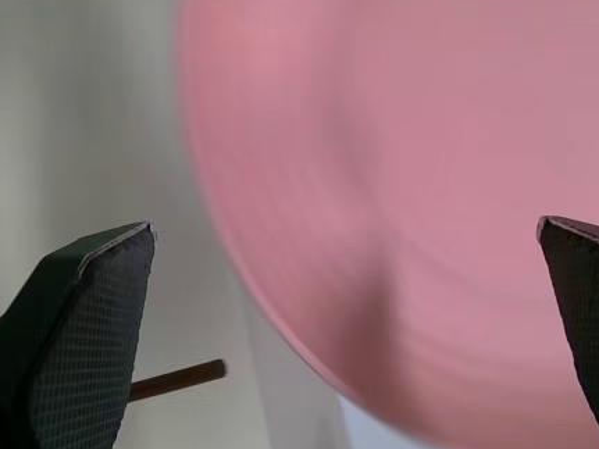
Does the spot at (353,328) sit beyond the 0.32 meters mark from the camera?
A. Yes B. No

B

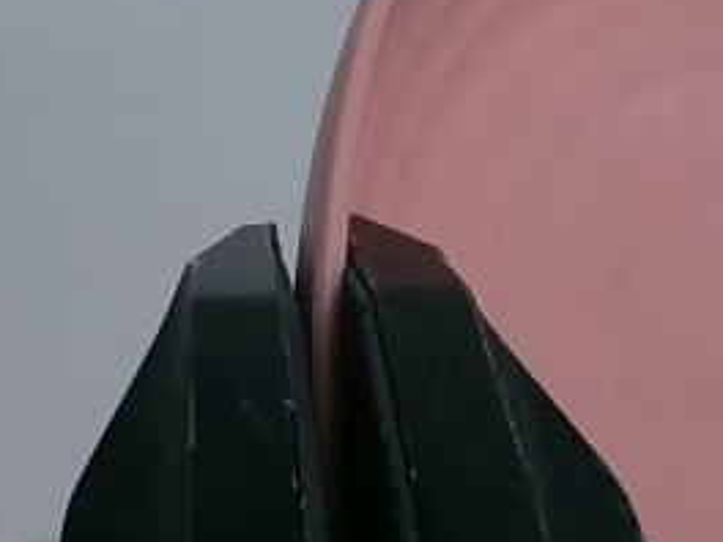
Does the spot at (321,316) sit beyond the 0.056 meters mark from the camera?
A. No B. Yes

B

